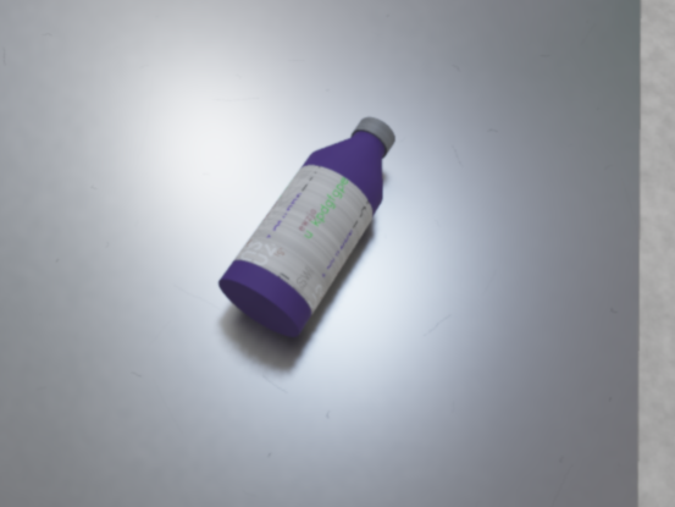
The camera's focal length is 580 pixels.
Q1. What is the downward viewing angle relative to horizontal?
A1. 64 deg

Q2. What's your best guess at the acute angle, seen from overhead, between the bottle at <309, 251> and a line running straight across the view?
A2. 60 deg

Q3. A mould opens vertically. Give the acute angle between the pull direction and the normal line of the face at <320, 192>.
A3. 3 deg

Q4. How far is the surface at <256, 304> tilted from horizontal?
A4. 90 deg

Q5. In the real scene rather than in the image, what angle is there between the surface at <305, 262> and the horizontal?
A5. 29 deg

